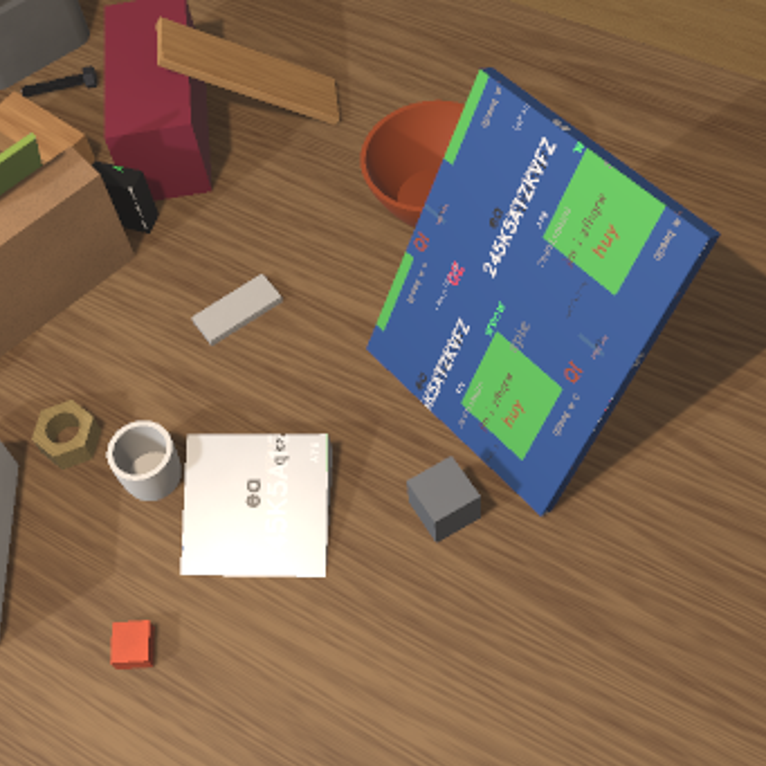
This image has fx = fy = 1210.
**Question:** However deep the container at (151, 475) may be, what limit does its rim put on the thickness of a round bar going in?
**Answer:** About 3.6 cm.

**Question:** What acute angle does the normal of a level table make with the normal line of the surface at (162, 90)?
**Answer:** About 0 deg.

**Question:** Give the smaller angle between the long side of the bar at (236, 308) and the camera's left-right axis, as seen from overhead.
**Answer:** About 35 deg.

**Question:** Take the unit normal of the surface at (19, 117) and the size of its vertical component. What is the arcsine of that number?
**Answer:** About 90 deg.

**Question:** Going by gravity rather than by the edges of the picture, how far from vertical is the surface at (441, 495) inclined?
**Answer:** About 90 deg.

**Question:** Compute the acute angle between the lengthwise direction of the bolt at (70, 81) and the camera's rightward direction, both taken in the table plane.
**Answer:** About 11 deg.

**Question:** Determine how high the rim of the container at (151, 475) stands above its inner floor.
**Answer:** About 3.5 cm.

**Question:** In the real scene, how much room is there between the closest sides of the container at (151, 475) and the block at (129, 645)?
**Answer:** About 8.6 cm.

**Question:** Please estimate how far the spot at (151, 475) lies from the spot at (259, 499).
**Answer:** About 7.1 cm.

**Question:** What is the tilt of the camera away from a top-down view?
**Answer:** About 30 deg.

